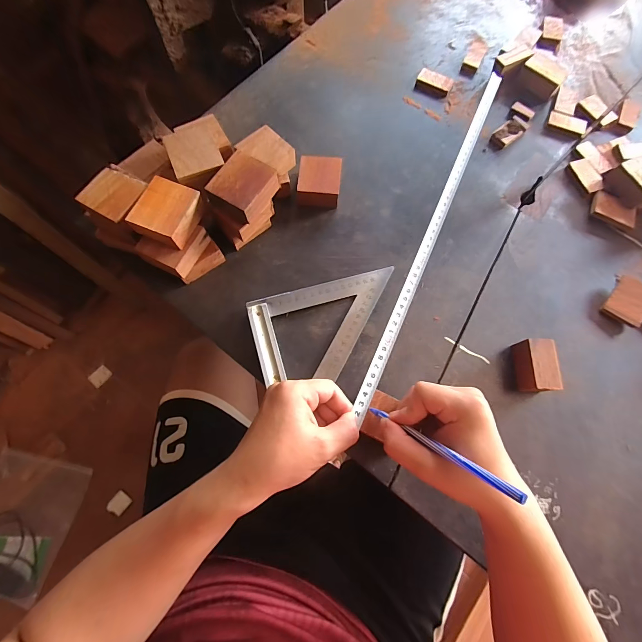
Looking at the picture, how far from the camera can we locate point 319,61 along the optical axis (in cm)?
51.7

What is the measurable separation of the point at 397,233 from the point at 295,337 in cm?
19.5

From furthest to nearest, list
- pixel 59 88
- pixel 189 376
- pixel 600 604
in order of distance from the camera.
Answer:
pixel 59 88 → pixel 189 376 → pixel 600 604

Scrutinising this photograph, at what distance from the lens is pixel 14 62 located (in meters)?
0.867

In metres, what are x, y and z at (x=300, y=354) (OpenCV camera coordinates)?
(-0.024, 0.039, 0.381)

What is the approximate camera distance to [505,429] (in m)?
0.364

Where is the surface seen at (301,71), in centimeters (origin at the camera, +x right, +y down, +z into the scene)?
(-3.1, -39.8, 51.2)

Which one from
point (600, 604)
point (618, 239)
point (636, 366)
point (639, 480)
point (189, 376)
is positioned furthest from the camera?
point (189, 376)

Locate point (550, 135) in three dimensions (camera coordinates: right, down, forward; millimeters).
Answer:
(353, -285, 494)

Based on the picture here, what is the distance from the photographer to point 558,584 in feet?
0.797

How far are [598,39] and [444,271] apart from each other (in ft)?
1.794

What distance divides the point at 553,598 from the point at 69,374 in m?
1.459

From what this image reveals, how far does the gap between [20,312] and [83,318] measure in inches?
7.00

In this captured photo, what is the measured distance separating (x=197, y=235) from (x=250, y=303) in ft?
0.318

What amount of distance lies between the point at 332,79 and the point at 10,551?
1567mm

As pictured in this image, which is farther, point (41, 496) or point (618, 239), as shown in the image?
point (41, 496)

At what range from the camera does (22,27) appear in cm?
85.8

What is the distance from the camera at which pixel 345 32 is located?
54.0 centimetres

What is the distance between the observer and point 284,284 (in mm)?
406

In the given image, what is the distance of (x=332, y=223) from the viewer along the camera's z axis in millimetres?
438

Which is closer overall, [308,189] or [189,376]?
[308,189]

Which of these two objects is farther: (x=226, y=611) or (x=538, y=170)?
(x=538, y=170)

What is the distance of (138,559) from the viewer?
257 mm
